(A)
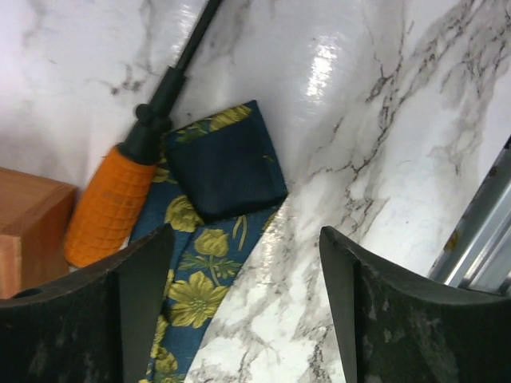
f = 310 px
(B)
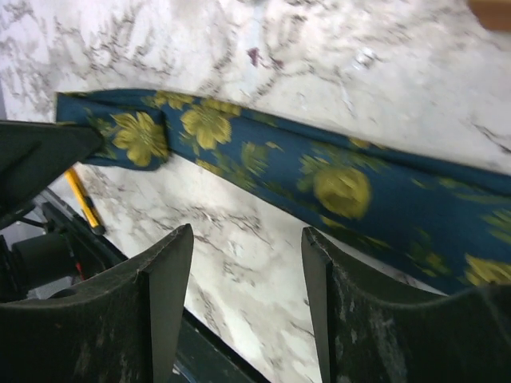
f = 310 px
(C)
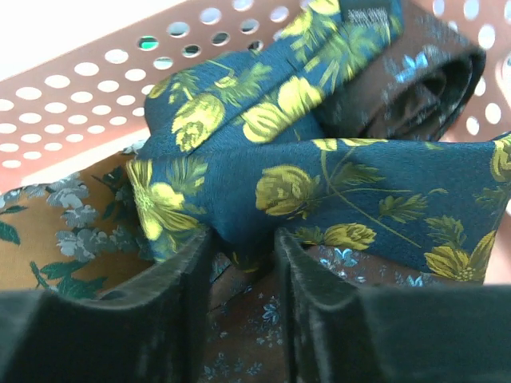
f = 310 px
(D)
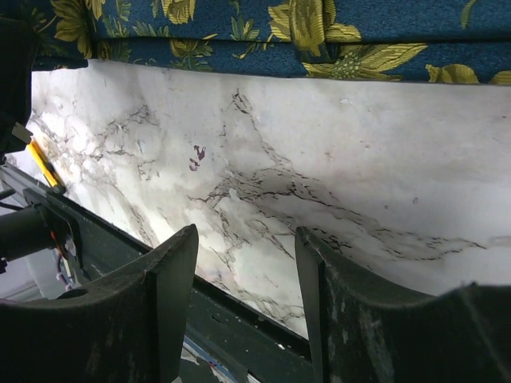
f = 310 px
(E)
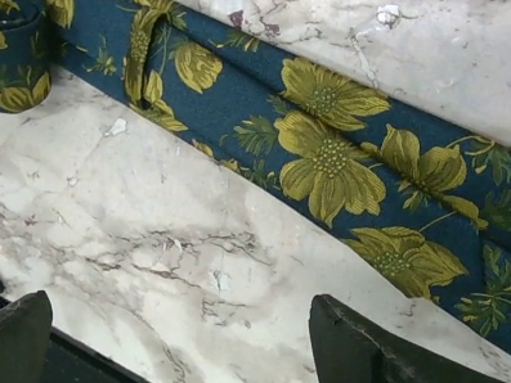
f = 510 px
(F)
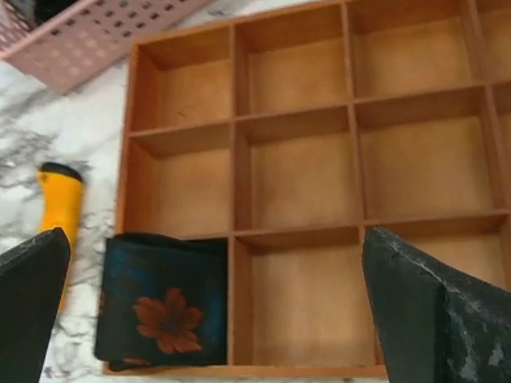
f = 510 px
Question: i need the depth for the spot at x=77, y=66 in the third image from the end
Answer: 0.22 m

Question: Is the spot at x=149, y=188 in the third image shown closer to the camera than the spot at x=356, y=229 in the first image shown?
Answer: yes

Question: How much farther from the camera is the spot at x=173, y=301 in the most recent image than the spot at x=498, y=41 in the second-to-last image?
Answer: 0.13 m

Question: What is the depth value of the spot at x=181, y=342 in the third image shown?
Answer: 0.09 m

